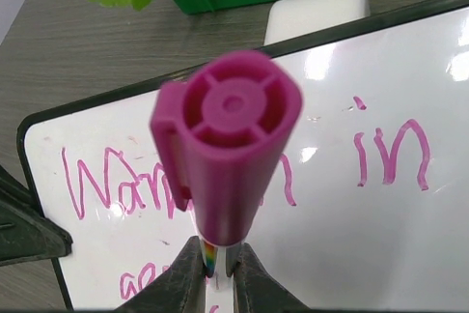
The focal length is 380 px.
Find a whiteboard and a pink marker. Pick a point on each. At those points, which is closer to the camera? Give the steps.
Whiteboard: at (396, 207), depth ~ 14.9 cm
Pink marker: at (222, 125), depth ~ 4.8 cm
Compare the depths: 4.8 < 14.9
Closer to the camera: pink marker
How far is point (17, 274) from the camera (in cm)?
39.2
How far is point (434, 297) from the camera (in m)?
0.15
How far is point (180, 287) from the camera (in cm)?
9.4
